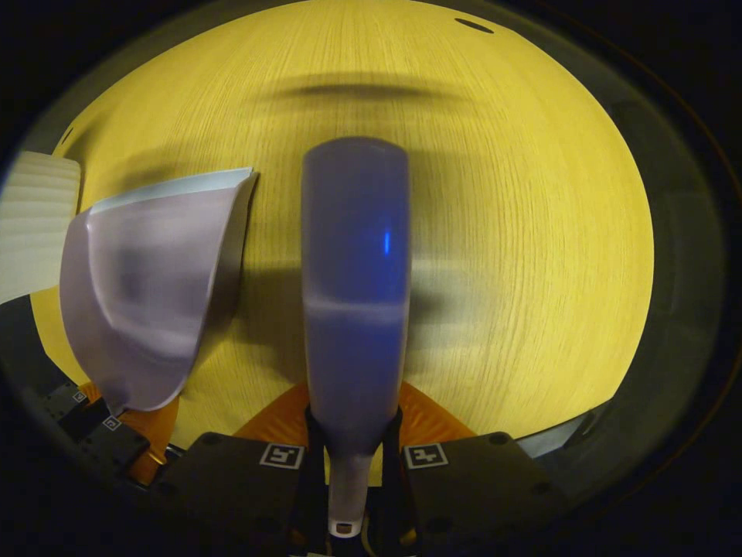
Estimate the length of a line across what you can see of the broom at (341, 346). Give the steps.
Actual span ≈ 3.4 cm
Edges: (306, 346), (404, 346)
Span in pixels = 404 − 306 = 98 px
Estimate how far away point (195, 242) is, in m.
0.119
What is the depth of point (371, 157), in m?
0.064
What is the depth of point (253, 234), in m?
0.121
